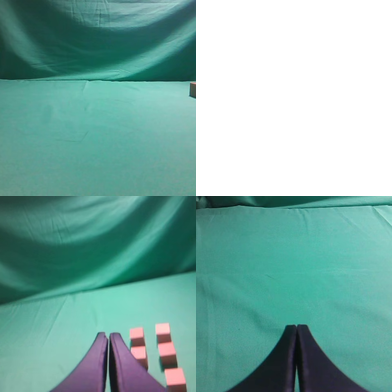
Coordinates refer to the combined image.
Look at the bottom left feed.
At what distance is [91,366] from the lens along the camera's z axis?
8.1cm

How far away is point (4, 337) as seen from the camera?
0.68 metres

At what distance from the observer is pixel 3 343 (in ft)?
2.12

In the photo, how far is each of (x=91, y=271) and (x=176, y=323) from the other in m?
0.40

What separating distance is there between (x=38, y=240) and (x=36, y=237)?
1.3 centimetres

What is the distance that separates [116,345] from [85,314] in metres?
0.55

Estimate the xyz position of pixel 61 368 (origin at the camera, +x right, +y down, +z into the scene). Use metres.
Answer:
(-0.082, 0.169, 0.471)

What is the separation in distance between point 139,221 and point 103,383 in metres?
0.65

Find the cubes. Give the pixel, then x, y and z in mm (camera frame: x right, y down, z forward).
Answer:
[163,332], at (143, 85, 437)

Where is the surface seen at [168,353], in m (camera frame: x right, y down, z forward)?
(0.135, 0.114, 0.386)

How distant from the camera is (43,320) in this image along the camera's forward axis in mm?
689

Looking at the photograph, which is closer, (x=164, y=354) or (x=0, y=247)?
(x=164, y=354)

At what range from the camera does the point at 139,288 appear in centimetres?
67.5

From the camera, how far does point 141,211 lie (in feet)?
2.07

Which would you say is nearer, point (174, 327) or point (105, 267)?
point (174, 327)

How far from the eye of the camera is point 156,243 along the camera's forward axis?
0.66 m

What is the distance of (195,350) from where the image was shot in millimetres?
398

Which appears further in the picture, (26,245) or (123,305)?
(26,245)
